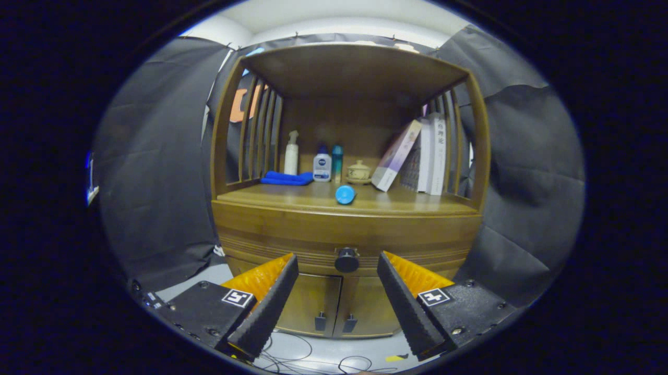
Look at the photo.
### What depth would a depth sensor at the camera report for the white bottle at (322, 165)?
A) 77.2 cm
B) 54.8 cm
B

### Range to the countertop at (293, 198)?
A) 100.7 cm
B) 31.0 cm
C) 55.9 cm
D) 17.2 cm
B

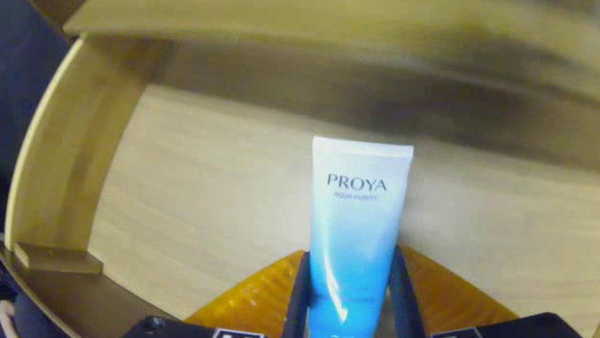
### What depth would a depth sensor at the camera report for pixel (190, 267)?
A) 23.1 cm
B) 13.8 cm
A

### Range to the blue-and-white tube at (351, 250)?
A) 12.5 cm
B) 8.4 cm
A

